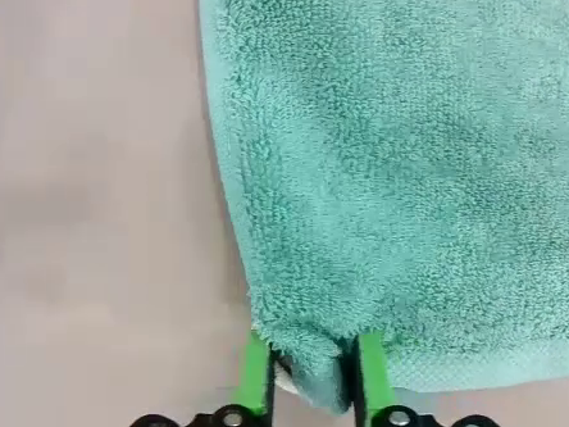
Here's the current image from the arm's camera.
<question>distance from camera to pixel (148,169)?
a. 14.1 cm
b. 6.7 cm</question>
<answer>a</answer>
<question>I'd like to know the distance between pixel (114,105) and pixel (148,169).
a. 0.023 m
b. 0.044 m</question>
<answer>a</answer>
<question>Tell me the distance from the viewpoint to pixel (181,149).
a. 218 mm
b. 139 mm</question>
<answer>b</answer>
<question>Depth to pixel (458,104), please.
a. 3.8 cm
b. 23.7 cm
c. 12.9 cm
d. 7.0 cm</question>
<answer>c</answer>
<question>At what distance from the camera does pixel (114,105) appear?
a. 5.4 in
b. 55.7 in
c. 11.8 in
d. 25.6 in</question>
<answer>a</answer>
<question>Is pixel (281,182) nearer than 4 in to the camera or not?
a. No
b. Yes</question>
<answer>a</answer>
